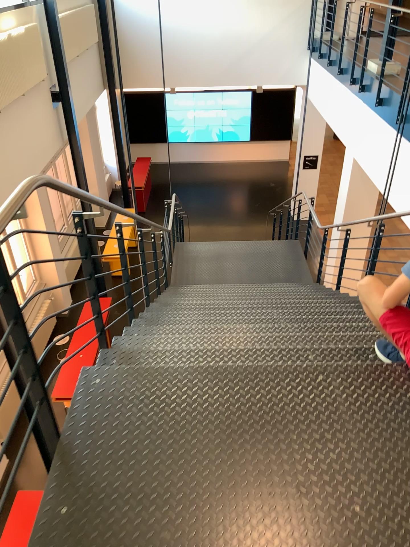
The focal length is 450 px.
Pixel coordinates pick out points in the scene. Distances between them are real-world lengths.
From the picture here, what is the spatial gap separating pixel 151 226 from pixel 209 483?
8.22 feet

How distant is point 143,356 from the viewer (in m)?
2.20

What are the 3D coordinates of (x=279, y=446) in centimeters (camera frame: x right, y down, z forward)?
(29, 67, 171)

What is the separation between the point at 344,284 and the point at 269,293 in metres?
0.79

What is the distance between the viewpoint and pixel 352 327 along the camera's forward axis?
303 cm

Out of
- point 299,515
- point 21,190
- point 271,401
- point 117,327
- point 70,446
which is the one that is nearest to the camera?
point 21,190

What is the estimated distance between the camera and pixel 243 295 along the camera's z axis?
4.80 m

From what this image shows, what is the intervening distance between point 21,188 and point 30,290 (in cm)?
62

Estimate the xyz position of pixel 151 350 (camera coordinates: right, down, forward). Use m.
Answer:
(-0.27, 0.43, 2.35)

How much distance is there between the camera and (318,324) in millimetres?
3154

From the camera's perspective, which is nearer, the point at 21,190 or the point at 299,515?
the point at 21,190

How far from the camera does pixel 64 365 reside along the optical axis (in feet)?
6.29

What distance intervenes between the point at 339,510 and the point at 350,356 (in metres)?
0.90

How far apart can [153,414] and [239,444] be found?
1.20 feet

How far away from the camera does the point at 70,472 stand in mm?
1635

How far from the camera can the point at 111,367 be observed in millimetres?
2076

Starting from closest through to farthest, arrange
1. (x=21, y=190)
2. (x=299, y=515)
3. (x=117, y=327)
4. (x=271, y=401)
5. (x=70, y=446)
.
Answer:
(x=21, y=190), (x=299, y=515), (x=70, y=446), (x=271, y=401), (x=117, y=327)

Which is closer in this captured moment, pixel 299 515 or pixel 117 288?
pixel 299 515

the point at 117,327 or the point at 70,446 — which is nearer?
the point at 70,446

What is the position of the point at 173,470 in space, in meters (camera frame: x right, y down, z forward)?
(-0.11, 0.73, 1.64)

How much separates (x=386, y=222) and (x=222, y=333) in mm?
2303

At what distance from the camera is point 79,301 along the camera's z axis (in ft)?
7.99

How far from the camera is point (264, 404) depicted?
1878 mm
